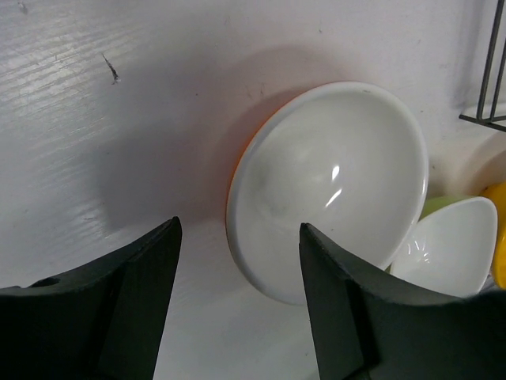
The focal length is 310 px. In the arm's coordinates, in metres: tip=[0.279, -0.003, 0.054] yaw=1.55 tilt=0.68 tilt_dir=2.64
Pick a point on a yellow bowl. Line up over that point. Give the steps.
Yellow bowl: at (496, 191)
Going straight down, the gripper lands at: (239, 228)
Error right in the image ≈ 0.244 m
Error up in the image ≈ -0.013 m, after correcting for the viewing angle (in raw pixels, the point is above the landing spot)
Image right, in the arm's axes = (cos(yaw), sin(yaw)) = (cos(1.55), sin(1.55)) = (0.021, 1.000)
Image up, in the arm's axes = (-sin(yaw), cos(yaw)) = (-1.000, 0.021)
Move = error right · image right + error up · image up = 0.244 · (0.021, 1.000) + (-0.013) · (-1.000, 0.021) = (0.018, 0.244) m
Target = tip + move = (0.279, -0.003) + (0.018, 0.244) = (0.297, 0.241) m
Distance to move = √(0.018² + 0.244²) = 0.245 m
Lined up before moving (within 0.02 m)? 0.245 ≥ 0.02, so no
